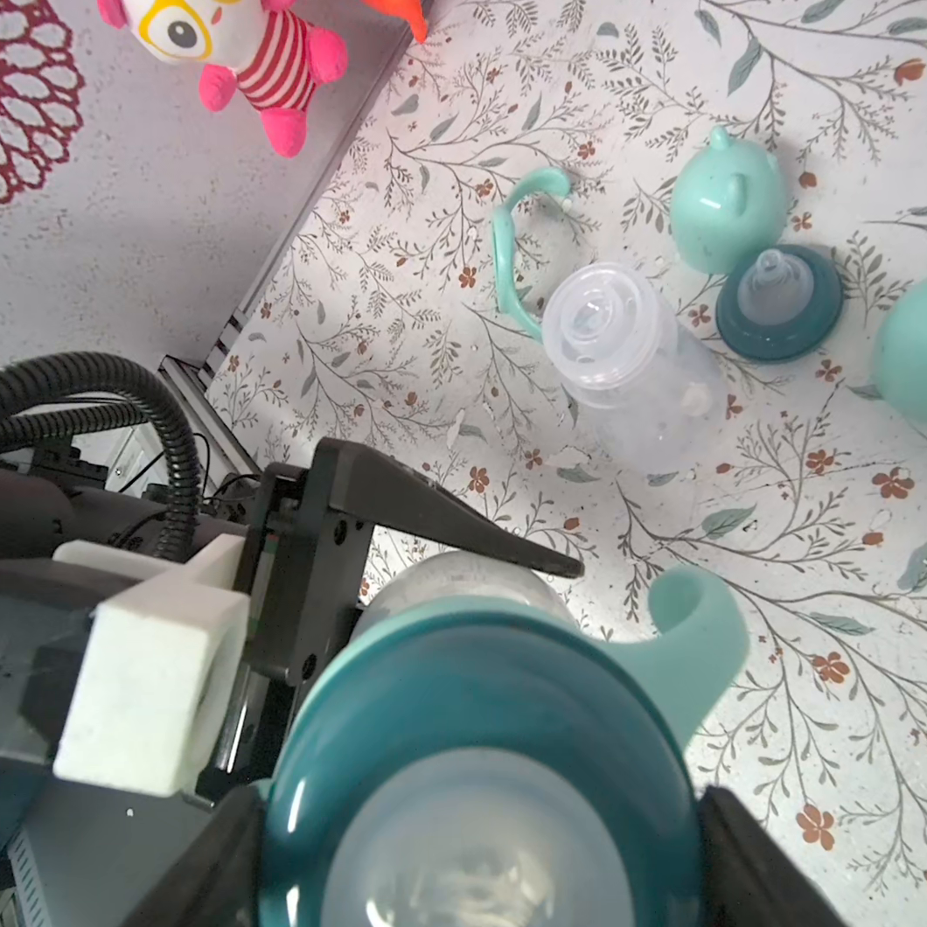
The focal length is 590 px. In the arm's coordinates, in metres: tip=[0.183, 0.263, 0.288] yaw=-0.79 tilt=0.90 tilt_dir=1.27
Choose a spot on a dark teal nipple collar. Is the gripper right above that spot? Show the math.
Dark teal nipple collar: at (466, 693)
Where the gripper would land: (485, 826)
Offset right in the picture ≈ 0.009 m, ignoring height (the point only appears left of the landing spot because of the viewpoint)
Offset up in the picture ≈ 0.019 m
Picture right, in the arm's axes = (cos(yaw), sin(yaw)) = (cos(-0.79), sin(-0.79)) = (0.704, -0.710)
Picture up, in the arm's axes = (-sin(yaw), cos(yaw)) = (0.710, 0.704)
Move = offset right × picture right + offset up × picture up = 0.009 × (0.704, -0.710) + 0.019 × (0.710, 0.704) = (0.020, 0.007) m
New position = tip + move = (0.183, 0.263) + (0.020, 0.007) = (0.203, 0.270) m
Length of the move = √(0.020² + 0.007²) = 0.021 m
Lined up (within 0.02 m)? 0.021 ≥ 0.02, so no
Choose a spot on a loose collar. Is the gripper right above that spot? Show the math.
Loose collar: at (781, 306)
Where the gripper would land: (485, 826)
Offset right in the picture ≈ 0.050 m
Offset up in the picture ≈ 0.211 m
Picture right, in the arm's axes = (cos(yaw), sin(yaw)) = (cos(-0.79), sin(-0.79)) = (0.704, -0.710)
Picture up, in the arm's axes = (-sin(yaw), cos(yaw)) = (0.710, 0.704)
Move = offset right × picture right + offset up × picture up = 0.050 × (0.704, -0.710) + 0.211 × (0.710, 0.704) = (0.185, 0.113) m
New position = tip + move = (0.183, 0.263) + (0.185, 0.113) = (0.368, 0.376) m
Length of the move = √(0.185² + 0.113²) = 0.217 m
Lined up (within 0.02 m)? 0.217 ≥ 0.02, so no
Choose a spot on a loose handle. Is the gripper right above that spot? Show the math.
Loose handle: at (505, 241)
Where the gripper would land: (485, 826)
Offset right in the picture ≈ -0.104 m, ignoring height (the point only appears right of the landing spot because of the viewpoint)
Offset up in the picture ≈ 0.286 m
Picture right, in the arm's axes = (cos(yaw), sin(yaw)) = (cos(-0.79), sin(-0.79)) = (0.704, -0.710)
Picture up, in the arm's axes = (-sin(yaw), cos(yaw)) = (0.710, 0.704)
Move = offset right × picture right + offset up × picture up = -0.104 × (0.704, -0.710) + 0.286 × (0.710, 0.704) = (0.130, 0.275) m
New position = tip + move = (0.183, 0.263) + (0.130, 0.275) = (0.313, 0.538) m
Length of the move = √(0.130² + 0.275²) = 0.304 m
Lined up (within 0.02 m)? 0.304 ≥ 0.02, so no
